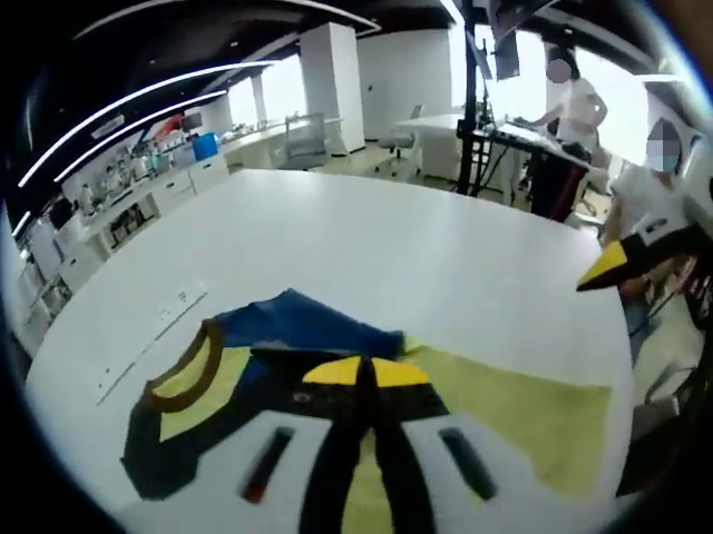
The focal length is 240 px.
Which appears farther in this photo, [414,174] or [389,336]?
[414,174]

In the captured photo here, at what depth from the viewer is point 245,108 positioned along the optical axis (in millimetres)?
4679

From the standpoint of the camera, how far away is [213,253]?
1.179 feet

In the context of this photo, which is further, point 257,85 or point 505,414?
point 257,85

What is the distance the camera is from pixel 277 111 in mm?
4447

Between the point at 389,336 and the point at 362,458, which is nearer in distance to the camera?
the point at 362,458

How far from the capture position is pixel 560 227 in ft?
1.136

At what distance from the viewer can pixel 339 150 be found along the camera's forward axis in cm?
360.5

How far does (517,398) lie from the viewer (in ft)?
0.471

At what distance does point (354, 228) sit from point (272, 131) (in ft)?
10.330

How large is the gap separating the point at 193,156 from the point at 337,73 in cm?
283.3

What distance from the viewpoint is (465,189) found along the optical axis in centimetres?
66.0

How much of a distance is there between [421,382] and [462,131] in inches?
26.72

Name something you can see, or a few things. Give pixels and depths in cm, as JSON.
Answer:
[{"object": "brown-trimmed collar", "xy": [184, 374], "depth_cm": 17.5}, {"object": "garment", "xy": [524, 405], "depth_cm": 13.7}]

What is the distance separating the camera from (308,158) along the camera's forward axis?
2.352 meters

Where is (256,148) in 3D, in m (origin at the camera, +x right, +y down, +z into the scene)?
(-1.453, -1.519, 2.682)

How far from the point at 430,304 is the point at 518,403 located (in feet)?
0.464

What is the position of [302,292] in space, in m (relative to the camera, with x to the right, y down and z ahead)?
(-0.074, 0.038, 0.273)
